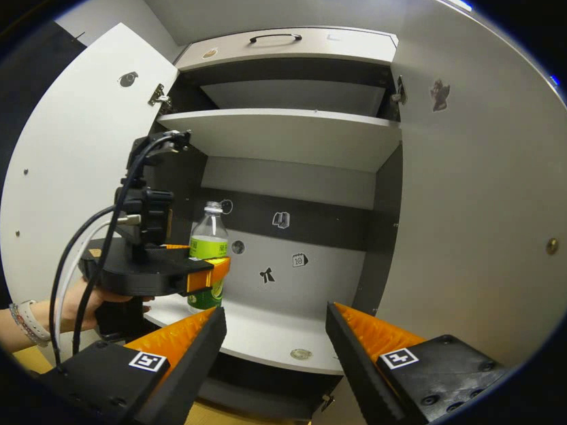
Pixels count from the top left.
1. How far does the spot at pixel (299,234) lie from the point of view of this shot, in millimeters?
528
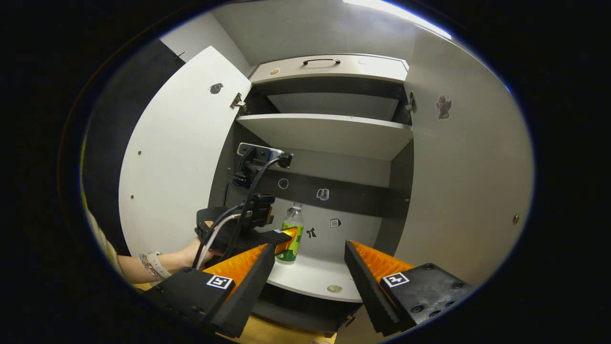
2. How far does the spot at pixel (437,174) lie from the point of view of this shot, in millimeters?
146
